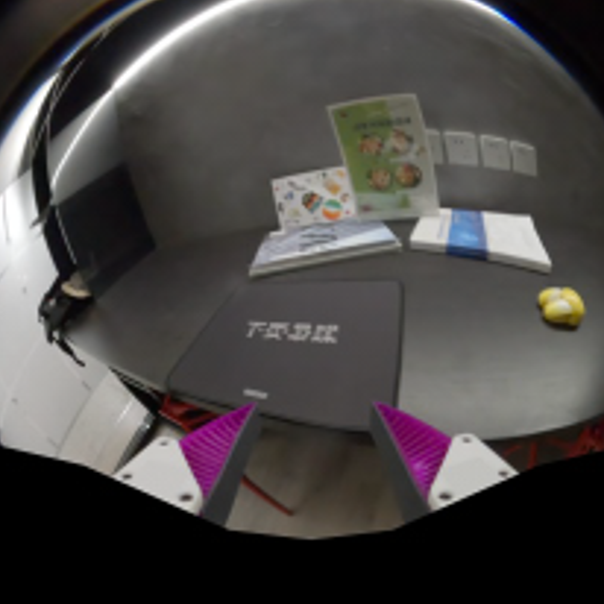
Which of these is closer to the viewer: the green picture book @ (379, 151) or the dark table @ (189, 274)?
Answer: green picture book
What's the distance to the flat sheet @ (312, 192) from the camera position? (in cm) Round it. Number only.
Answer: 65
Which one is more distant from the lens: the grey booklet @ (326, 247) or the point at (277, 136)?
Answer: point at (277, 136)
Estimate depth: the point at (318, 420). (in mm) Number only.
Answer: 223
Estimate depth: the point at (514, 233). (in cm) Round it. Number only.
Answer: 39
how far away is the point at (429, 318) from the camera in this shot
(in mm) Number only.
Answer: 301
